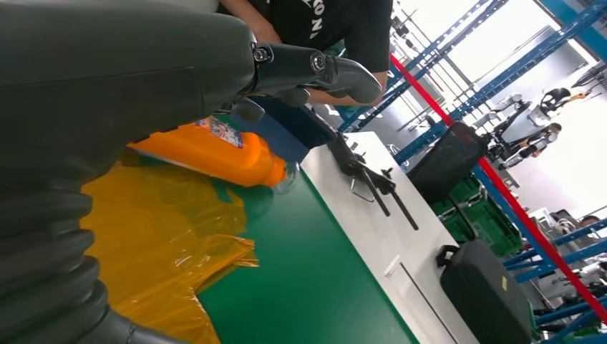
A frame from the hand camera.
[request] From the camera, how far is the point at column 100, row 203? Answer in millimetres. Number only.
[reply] 304
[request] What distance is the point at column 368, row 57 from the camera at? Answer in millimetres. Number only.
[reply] 988
